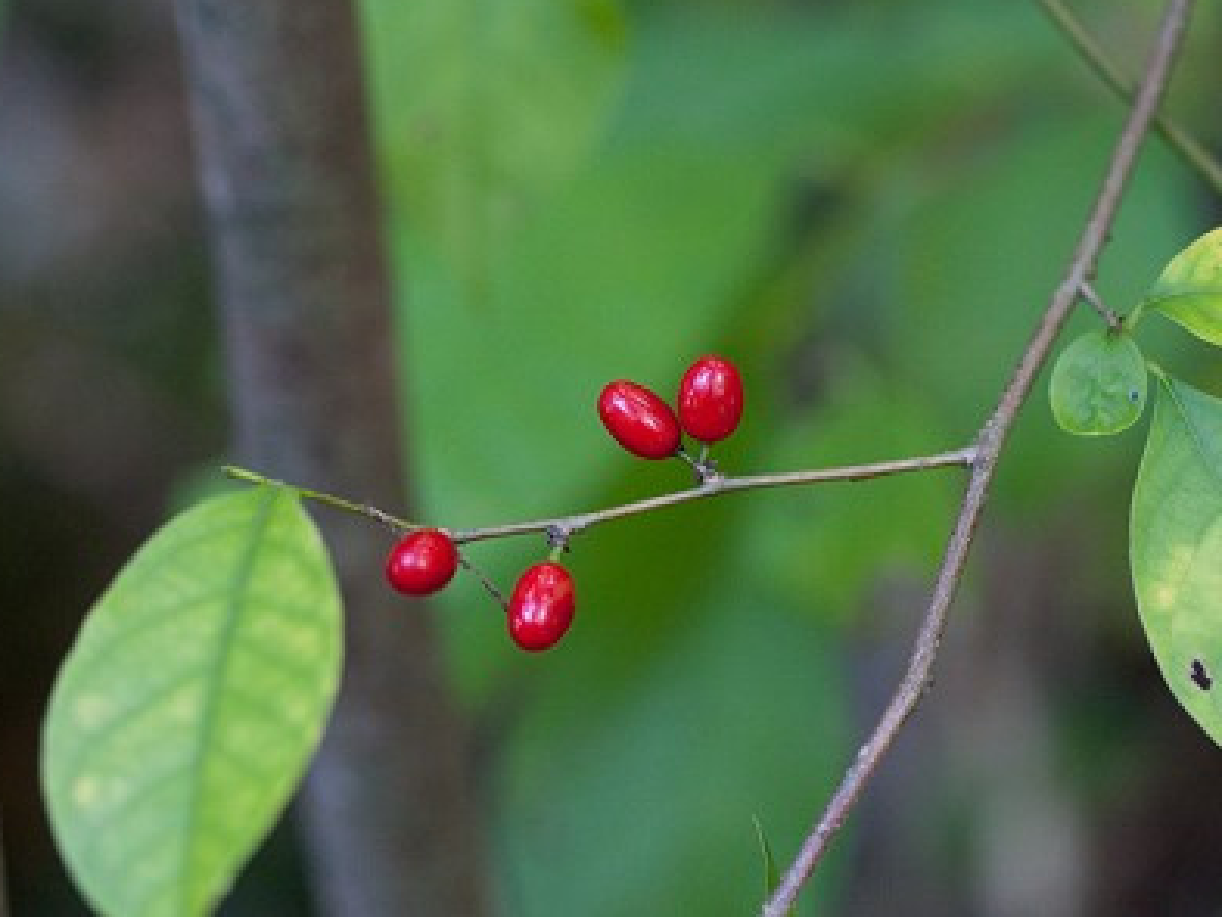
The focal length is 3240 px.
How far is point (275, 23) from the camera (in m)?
0.500
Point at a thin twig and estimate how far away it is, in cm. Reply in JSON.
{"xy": [638, 505], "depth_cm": 36.5}
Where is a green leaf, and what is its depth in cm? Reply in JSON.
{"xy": [191, 704], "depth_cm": 32.1}
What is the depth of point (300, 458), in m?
0.539
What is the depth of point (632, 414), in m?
0.406
